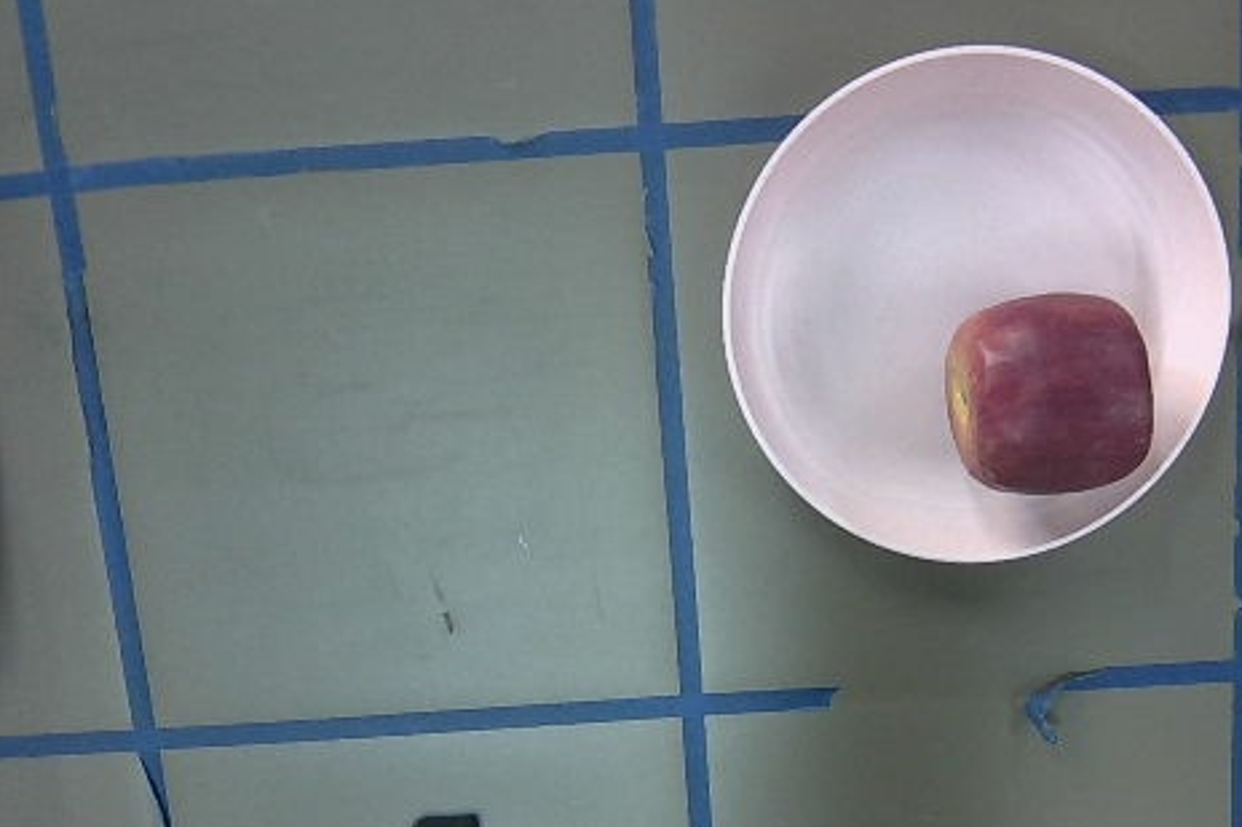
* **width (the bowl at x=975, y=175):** 19.5 cm.
